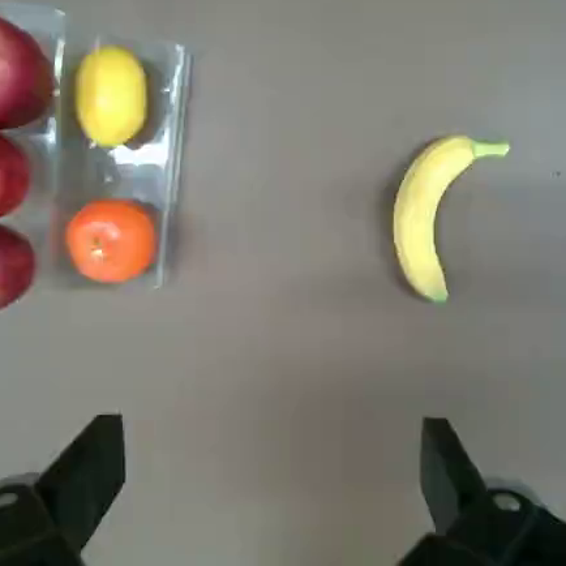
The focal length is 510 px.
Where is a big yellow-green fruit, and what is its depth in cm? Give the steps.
Pixel: (110, 76)
Edges: (111, 46), (111, 145)
Size in pixels = 145 - 46 = 99 px
Actual size: about 8.3 cm
Depth = focal length * actual size / size in pixels = 510 * 8.3 / 99 = 42.8 cm
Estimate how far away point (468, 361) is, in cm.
54.8
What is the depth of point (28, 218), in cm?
43.3
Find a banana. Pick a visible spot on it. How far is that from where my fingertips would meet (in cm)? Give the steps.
Where the fingertips would meet: at (275, 424), depth: about 15.6 cm
Banana: at (449, 155), depth: about 47.9 cm
Ahead = object depth - fingertip depth = 47.9 - 15.6 = 32.3 cm
Right of the fingertips: about 14.8 cm
Down from the fingertips: about -15.0 cm
Total distance = sqrt(ahead^2 + right^2 + down^2) = sqrt(32.3^2 + 14.8^2 + (-15.0)^2) = 38.6 cm
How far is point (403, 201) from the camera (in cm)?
48.8
